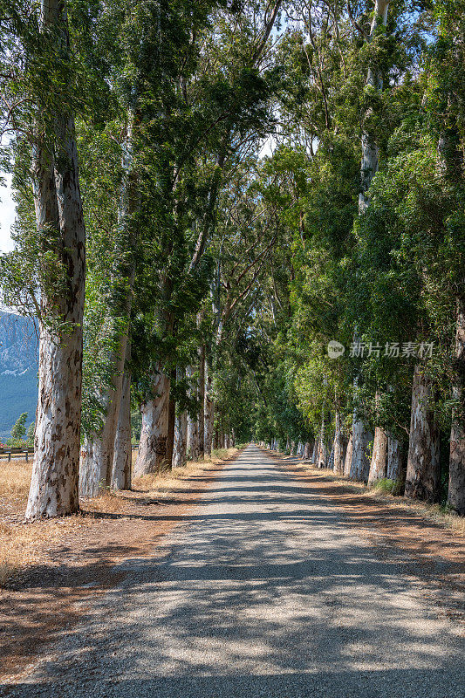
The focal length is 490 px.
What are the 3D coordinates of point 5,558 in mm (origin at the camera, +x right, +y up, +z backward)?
(-2880, -2664, -6238)

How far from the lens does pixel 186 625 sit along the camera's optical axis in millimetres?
4383

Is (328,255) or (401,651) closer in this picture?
(401,651)

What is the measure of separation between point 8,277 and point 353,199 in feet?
50.5

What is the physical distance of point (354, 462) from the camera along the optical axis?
1927 cm

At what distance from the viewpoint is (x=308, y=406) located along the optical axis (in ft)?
78.4

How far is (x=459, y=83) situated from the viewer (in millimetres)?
10578

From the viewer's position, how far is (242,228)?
3050cm

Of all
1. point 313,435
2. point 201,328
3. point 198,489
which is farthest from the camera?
point 313,435

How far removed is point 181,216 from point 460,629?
15.3 meters

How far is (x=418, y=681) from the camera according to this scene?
11.2ft

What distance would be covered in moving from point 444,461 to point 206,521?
32.1 ft

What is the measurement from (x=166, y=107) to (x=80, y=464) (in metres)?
10.8

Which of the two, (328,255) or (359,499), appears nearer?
(359,499)

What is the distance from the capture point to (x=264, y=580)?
5.73 meters

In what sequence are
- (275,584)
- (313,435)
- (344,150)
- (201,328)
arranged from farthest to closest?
(313,435) > (201,328) > (344,150) > (275,584)

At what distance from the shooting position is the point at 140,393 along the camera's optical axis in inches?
658

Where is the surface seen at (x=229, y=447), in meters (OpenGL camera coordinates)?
(-0.41, -15.33, -76.75)

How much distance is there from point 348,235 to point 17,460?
72.0ft

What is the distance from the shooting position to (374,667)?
362 cm

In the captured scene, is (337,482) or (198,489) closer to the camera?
(198,489)

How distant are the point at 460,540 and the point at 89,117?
1017 cm

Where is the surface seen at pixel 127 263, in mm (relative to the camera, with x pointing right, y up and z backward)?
(-2707, 2222, -12703)
